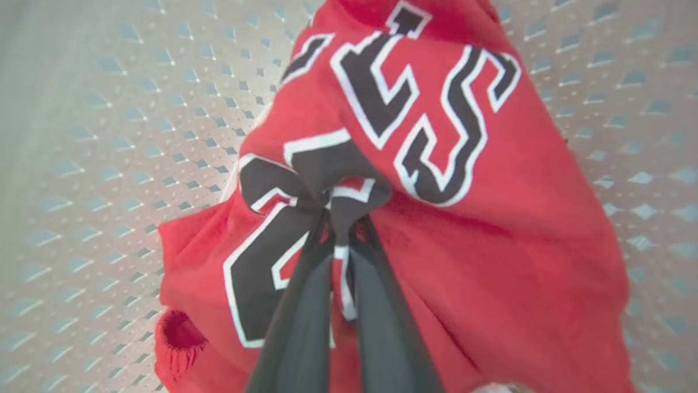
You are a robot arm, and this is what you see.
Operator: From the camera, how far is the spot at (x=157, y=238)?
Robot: 163 millimetres
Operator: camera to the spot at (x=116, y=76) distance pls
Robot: 107 millimetres
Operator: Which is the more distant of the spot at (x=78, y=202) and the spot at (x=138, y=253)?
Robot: The spot at (x=138, y=253)
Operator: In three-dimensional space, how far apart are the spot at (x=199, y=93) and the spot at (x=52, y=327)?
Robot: 126 millimetres
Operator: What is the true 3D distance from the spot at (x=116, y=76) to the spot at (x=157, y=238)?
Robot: 93 millimetres
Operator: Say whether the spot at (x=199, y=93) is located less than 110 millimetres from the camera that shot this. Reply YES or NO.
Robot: NO
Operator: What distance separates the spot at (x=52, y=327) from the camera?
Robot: 119 millimetres
